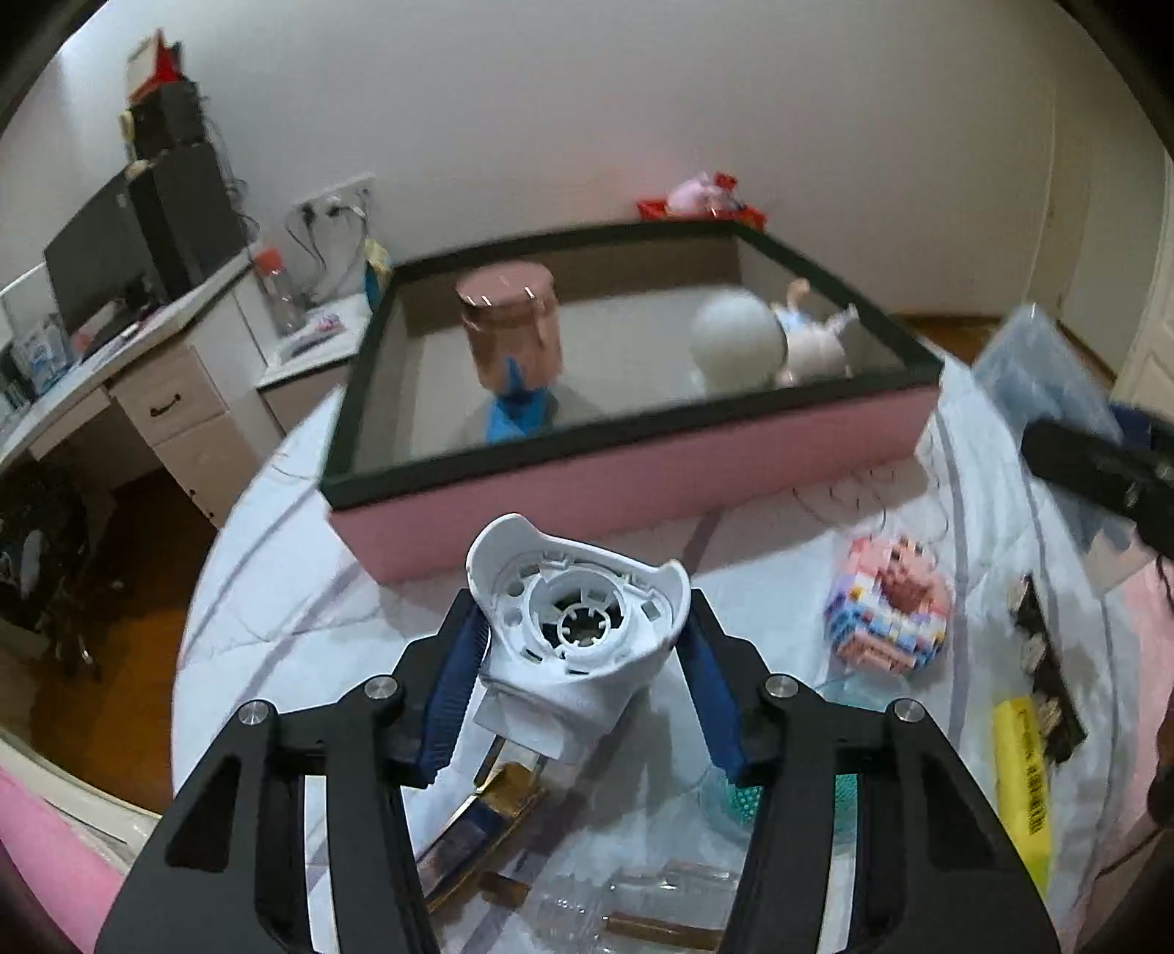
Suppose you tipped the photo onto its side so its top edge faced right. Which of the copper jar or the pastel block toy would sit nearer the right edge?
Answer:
the copper jar
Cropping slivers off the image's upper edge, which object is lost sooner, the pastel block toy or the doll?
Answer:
the doll
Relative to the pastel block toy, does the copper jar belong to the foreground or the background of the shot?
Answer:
the background
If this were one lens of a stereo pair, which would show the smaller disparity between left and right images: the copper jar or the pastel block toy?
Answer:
the copper jar
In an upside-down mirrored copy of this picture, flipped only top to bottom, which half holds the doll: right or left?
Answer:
right
